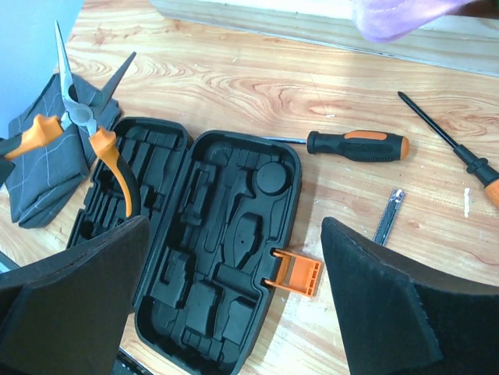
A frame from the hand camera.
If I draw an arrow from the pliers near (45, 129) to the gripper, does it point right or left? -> right
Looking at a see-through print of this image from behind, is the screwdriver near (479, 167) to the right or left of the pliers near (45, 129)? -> left
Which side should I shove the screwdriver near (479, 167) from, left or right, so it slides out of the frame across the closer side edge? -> left
